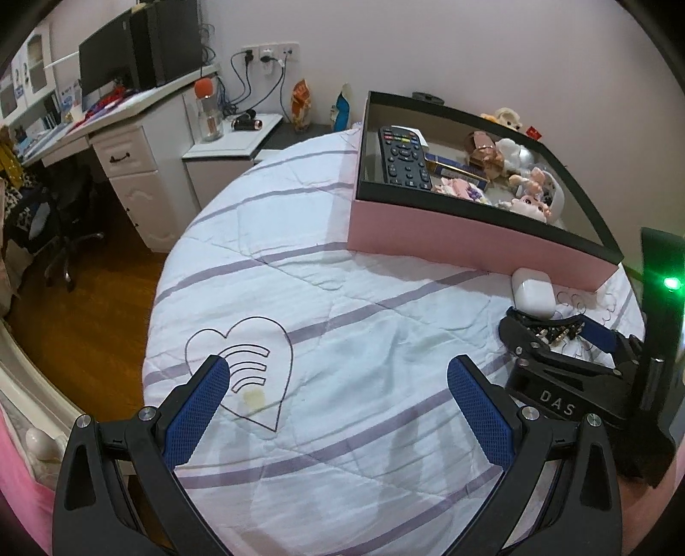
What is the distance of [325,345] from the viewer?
146 mm

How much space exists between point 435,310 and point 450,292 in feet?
0.069

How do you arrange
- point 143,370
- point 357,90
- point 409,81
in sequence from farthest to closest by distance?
point 357,90 > point 409,81 > point 143,370

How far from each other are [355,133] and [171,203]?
2.690ft

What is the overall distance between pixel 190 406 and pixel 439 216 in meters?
0.165

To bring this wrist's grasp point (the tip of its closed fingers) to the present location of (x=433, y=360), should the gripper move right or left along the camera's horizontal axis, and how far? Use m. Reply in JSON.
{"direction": "right", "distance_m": 0.058}

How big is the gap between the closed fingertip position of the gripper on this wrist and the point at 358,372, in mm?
21

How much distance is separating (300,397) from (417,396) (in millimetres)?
64

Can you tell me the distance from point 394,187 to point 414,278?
2.55 inches

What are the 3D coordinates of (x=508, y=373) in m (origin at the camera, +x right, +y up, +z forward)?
(0.114, -0.061, 0.140)

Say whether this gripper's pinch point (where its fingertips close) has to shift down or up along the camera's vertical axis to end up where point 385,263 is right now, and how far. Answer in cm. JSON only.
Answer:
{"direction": "up", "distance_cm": 4.7}

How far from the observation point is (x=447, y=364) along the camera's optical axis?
143 millimetres

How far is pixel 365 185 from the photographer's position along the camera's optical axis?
14.9 cm

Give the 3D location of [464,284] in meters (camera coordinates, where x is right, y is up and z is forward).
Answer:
(0.094, -0.002, 0.177)

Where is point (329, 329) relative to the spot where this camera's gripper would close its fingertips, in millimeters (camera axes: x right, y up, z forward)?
(-4, 6, 21)

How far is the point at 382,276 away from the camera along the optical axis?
177 millimetres

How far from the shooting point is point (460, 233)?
16.3 cm

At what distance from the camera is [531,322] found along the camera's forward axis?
15.1cm

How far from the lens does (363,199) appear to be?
0.156 m

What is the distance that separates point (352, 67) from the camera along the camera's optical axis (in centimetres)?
79.1

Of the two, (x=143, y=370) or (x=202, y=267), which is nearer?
(x=143, y=370)

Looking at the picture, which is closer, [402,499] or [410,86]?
[402,499]

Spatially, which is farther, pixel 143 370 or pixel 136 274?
pixel 136 274

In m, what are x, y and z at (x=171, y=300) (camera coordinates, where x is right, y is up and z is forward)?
(-0.112, -0.013, 0.154)

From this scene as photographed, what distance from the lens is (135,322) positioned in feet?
2.888

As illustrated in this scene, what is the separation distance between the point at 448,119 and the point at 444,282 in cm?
25.5

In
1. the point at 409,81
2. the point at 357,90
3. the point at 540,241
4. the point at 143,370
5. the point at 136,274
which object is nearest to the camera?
the point at 143,370
